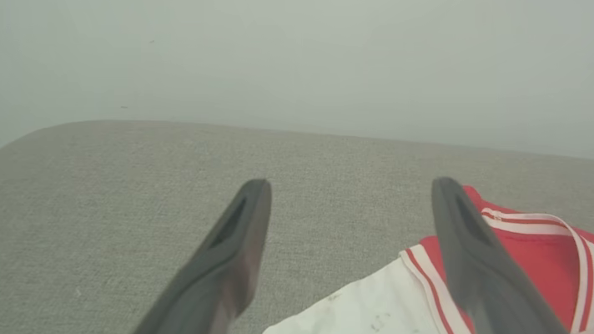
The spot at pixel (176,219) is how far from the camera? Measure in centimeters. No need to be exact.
34 centimeters

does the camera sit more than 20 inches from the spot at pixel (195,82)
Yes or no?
yes

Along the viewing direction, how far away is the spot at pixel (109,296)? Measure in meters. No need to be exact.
0.28 meters

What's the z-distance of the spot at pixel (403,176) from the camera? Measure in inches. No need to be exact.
15 inches

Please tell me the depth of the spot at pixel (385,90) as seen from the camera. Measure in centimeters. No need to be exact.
61 centimeters

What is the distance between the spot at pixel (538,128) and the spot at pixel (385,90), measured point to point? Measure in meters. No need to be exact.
0.26 meters

